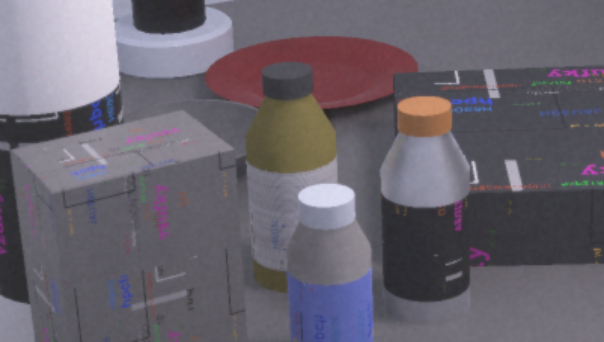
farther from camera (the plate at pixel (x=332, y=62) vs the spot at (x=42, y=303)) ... plate at pixel (x=332, y=62)
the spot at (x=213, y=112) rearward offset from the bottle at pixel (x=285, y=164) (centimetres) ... 25.1
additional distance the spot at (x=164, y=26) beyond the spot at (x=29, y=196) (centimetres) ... 56.5
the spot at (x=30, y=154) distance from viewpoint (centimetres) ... 73.9
